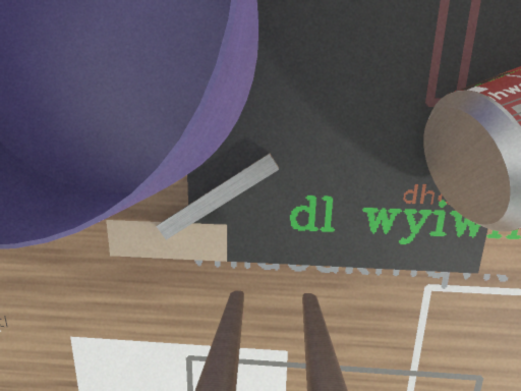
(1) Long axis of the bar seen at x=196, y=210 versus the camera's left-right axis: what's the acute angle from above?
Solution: 33 degrees
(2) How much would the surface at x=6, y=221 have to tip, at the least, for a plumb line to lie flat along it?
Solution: 1 degree
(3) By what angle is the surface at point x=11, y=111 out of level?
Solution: 0 degrees
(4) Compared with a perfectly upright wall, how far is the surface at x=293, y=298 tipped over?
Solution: 90 degrees
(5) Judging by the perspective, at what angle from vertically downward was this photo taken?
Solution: 13 degrees
